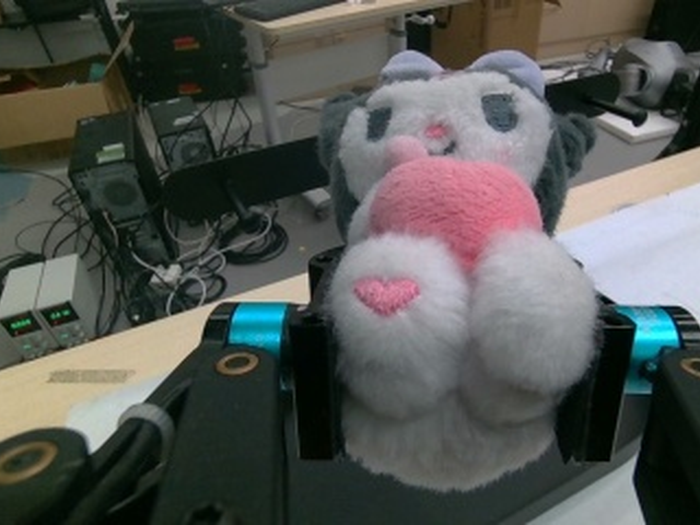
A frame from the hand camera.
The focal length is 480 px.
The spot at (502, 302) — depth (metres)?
Close to 0.066m.

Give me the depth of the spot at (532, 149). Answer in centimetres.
Approximately 8.5cm.

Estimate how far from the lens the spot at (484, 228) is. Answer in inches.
Close to 2.9in.

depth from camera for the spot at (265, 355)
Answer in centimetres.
7.4cm.

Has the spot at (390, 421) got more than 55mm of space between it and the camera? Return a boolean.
True

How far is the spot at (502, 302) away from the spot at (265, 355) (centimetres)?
Estimated: 3.6cm.

